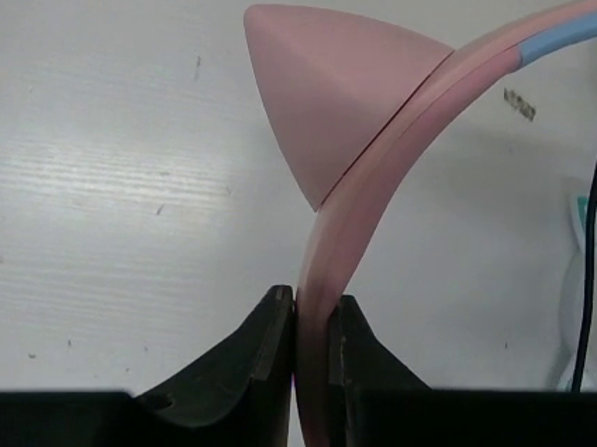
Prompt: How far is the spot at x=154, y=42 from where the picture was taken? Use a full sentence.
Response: The image puts the spot at x=154, y=42 at a depth of 38 cm.

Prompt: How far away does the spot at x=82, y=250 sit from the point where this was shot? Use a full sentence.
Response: The image puts the spot at x=82, y=250 at a depth of 38 cm.

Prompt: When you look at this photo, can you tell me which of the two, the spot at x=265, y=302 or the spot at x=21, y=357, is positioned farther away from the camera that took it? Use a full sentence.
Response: Out of the spot at x=265, y=302 and the spot at x=21, y=357, the one further from the camera is the spot at x=21, y=357.

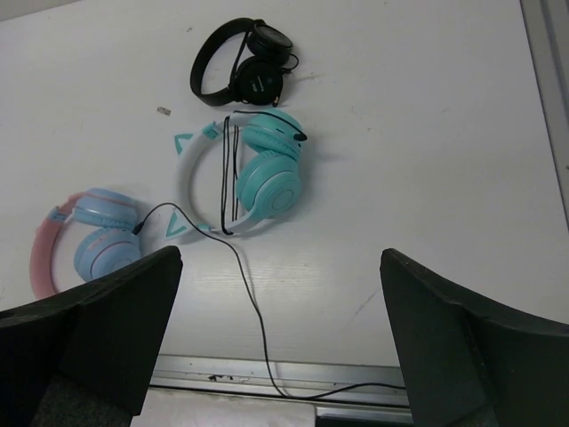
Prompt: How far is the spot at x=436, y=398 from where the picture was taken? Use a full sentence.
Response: The image puts the spot at x=436, y=398 at a depth of 9 cm.

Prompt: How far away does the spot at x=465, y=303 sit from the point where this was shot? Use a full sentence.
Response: The image puts the spot at x=465, y=303 at a depth of 9 cm.

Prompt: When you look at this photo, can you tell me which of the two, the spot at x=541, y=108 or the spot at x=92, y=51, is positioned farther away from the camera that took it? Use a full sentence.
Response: Out of the spot at x=541, y=108 and the spot at x=92, y=51, the one further from the camera is the spot at x=92, y=51.

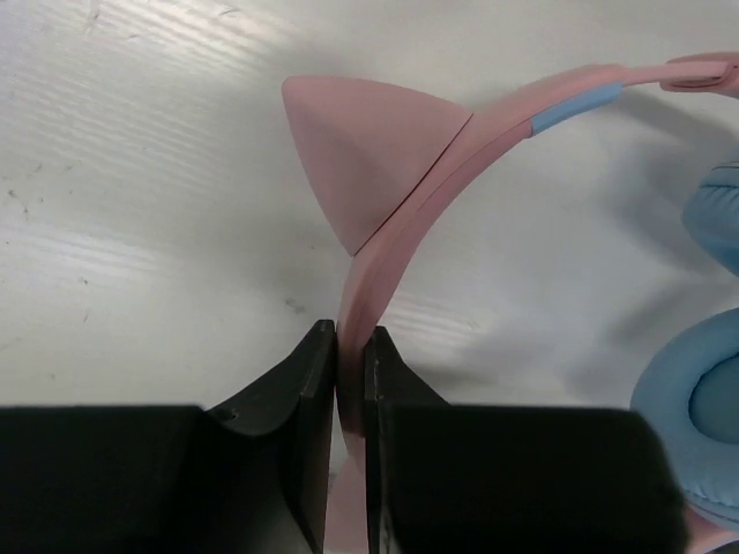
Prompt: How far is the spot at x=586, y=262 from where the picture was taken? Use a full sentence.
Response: The image puts the spot at x=586, y=262 at a depth of 19 cm.

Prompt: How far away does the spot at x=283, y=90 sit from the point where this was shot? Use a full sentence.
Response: The image puts the spot at x=283, y=90 at a depth of 12 cm.

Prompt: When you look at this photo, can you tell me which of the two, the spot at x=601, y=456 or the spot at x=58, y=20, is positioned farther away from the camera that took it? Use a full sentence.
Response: Out of the spot at x=601, y=456 and the spot at x=58, y=20, the one further from the camera is the spot at x=58, y=20.

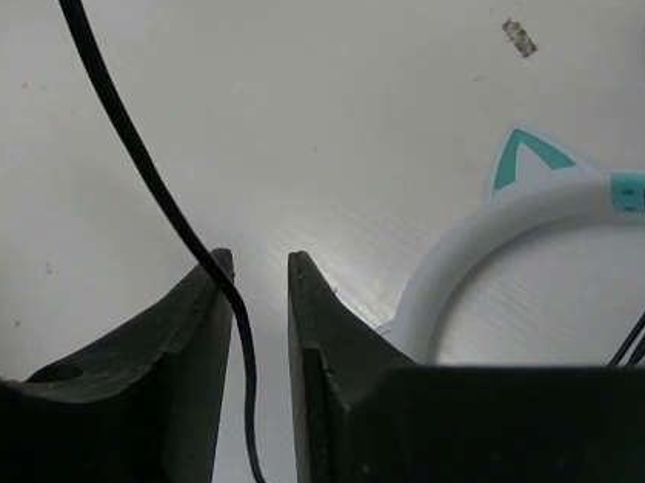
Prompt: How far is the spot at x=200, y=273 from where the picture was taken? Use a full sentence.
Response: The image puts the spot at x=200, y=273 at a depth of 12 cm.

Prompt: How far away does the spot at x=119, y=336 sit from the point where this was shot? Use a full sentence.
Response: The image puts the spot at x=119, y=336 at a depth of 9 cm.

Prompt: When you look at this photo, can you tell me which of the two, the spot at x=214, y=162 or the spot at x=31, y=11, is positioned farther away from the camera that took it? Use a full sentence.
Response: Out of the spot at x=214, y=162 and the spot at x=31, y=11, the one further from the camera is the spot at x=31, y=11.

